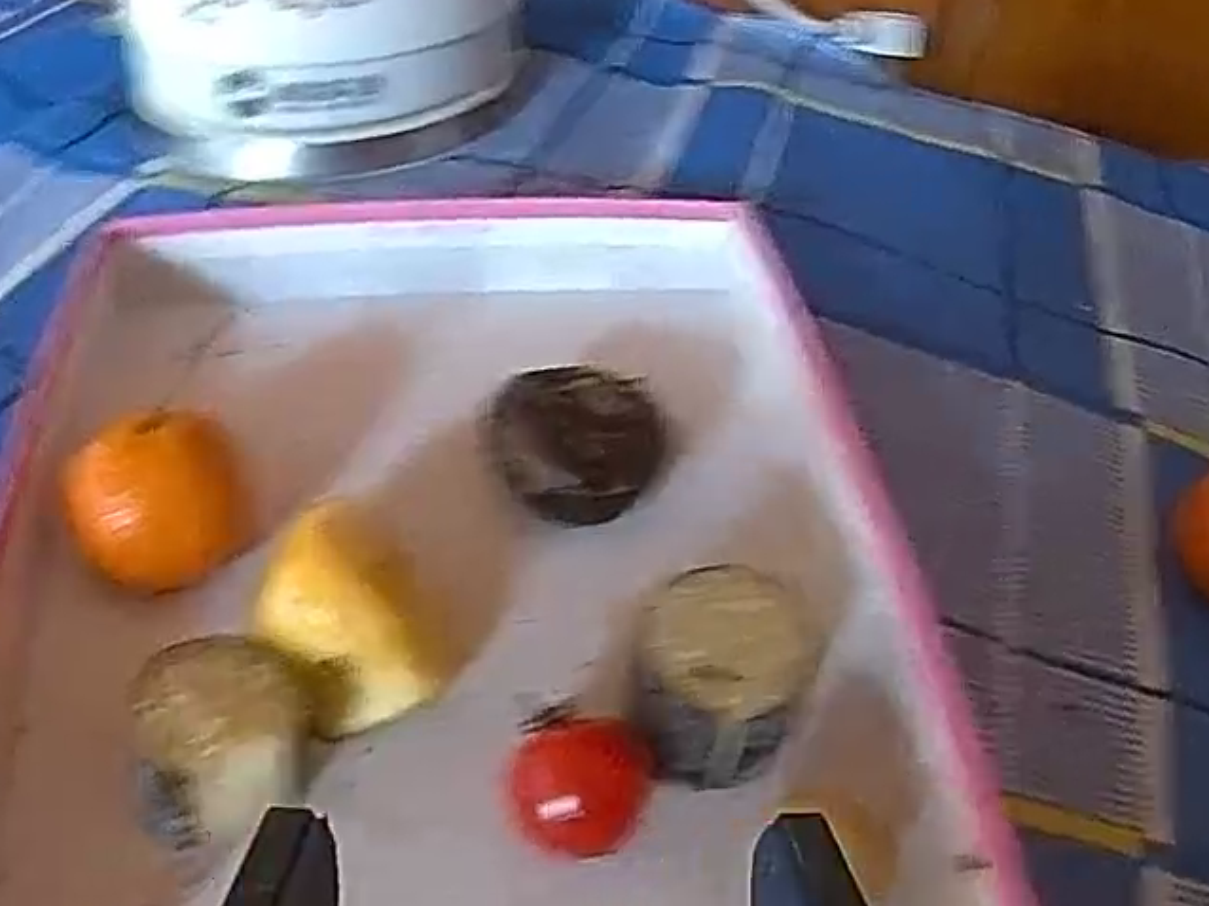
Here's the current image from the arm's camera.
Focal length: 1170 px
Question: Of the cherry tomato at pixel column 584, row 772 and the orange at pixel column 152, row 499, which object has the smaller physical size?
Answer: cherry tomato

Question: When the orange at pixel column 152, row 499 is moved to the cherry tomato at pixel column 584, row 772, does it go right or left in the photo?
Answer: right

Question: Starting from the orange at pixel column 152, row 499, which way in the image do you go to reach the cherry tomato at pixel column 584, row 772: up or down?
Answer: down

